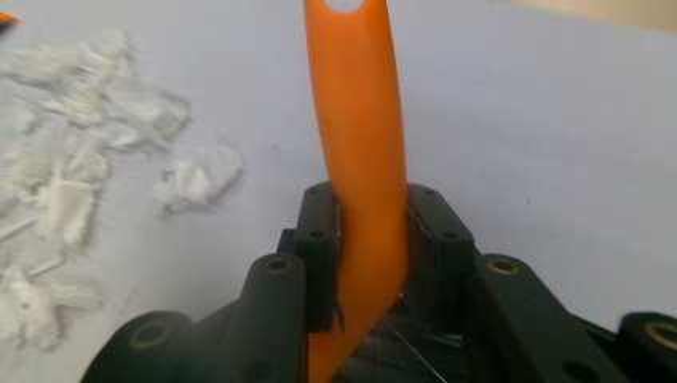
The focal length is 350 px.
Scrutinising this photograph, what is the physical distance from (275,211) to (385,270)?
99 mm

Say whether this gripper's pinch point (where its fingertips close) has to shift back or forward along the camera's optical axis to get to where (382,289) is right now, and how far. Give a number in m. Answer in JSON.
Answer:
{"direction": "back", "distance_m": 0.022}

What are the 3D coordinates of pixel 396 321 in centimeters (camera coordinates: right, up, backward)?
(2.4, -5.1, -13.6)

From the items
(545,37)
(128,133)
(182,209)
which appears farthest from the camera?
(545,37)

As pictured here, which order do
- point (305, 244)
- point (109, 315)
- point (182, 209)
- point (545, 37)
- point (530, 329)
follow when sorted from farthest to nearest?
1. point (545, 37)
2. point (182, 209)
3. point (109, 315)
4. point (305, 244)
5. point (530, 329)

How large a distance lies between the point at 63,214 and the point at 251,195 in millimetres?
102

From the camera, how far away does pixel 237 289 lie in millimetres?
160

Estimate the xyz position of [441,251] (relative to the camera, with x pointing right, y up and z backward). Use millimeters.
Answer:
(23, -13, -75)

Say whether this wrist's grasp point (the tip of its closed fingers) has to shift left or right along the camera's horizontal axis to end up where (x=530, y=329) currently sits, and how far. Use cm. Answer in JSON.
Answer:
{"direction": "right", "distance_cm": 2.1}

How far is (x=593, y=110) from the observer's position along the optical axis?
0.653ft

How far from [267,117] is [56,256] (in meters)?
0.131

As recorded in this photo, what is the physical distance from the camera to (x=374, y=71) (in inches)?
3.34

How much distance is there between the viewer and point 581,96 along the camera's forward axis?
205mm

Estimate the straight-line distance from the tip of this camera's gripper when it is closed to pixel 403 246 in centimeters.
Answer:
2.2

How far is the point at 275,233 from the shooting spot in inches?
6.79

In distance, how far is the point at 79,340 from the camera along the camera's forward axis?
0.153 m

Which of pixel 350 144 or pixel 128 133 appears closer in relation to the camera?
pixel 350 144

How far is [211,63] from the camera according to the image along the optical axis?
237 millimetres

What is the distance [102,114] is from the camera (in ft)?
0.720

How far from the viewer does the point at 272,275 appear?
68mm

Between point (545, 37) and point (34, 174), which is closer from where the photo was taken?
point (34, 174)

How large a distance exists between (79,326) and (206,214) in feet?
0.242

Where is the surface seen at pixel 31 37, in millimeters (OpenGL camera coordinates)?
(-234, 118, -264)

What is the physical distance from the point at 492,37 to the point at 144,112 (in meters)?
0.234

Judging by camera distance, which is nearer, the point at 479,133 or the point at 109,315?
the point at 109,315

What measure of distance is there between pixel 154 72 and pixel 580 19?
0.296 metres

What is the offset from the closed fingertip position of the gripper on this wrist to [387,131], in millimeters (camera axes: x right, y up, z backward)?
(4, 24, 24)
